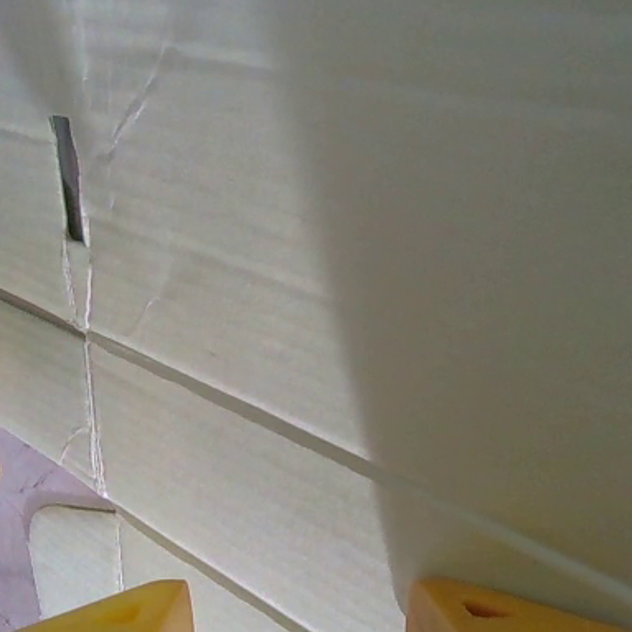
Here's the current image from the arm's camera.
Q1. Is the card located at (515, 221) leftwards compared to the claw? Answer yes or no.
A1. no

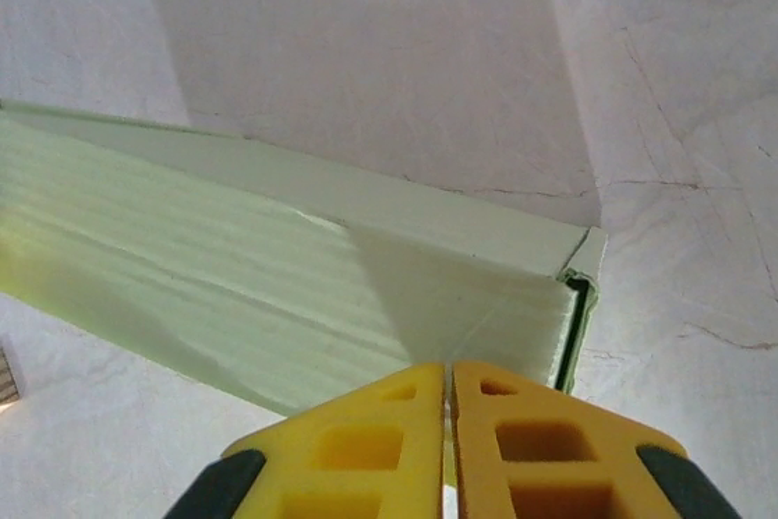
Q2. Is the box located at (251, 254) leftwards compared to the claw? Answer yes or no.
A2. yes

